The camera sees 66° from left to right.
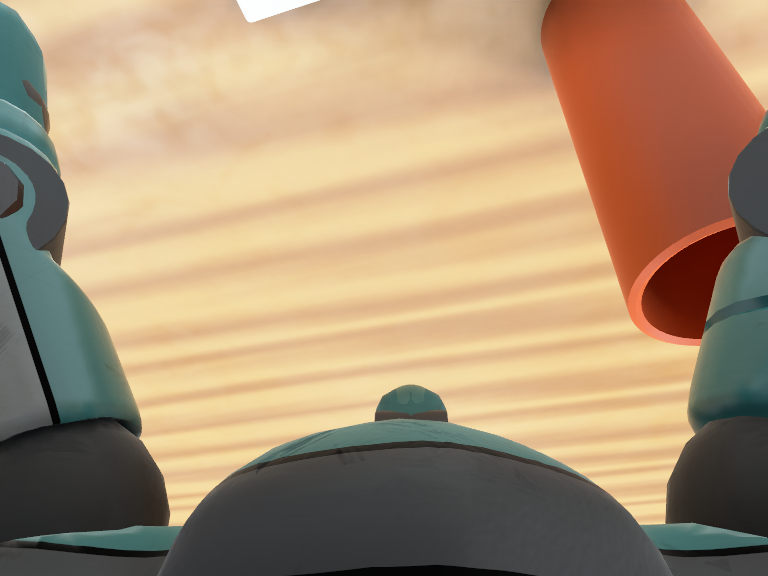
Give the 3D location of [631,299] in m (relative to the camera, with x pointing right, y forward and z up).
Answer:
(0.059, 0.140, -0.003)

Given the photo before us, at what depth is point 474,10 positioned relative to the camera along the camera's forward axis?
21.8cm

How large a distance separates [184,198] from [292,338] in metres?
0.123

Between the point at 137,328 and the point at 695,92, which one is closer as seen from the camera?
the point at 695,92

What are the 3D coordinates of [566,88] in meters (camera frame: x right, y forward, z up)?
(0.059, 0.190, 0.064)

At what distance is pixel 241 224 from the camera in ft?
0.989

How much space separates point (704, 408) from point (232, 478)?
5.2 centimetres

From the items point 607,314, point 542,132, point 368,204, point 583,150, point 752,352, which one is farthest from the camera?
point 607,314

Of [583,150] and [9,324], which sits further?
[583,150]

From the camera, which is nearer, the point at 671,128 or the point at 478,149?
the point at 671,128

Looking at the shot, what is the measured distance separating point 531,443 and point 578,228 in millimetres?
245

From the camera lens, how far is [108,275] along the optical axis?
33.3 cm

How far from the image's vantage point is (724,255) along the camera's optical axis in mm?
165

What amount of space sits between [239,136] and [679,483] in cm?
23.8

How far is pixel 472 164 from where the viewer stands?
0.889ft

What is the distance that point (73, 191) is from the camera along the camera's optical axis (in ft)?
0.939

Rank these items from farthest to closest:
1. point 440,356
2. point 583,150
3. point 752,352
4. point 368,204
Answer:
point 440,356
point 368,204
point 583,150
point 752,352

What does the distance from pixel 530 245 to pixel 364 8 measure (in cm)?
15.0

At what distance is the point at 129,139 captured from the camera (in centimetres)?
26.3

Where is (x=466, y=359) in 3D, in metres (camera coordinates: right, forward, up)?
(0.055, 0.393, -0.048)

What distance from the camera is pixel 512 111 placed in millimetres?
250

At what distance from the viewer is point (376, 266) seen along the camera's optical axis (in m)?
0.324

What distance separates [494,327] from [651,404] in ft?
0.523
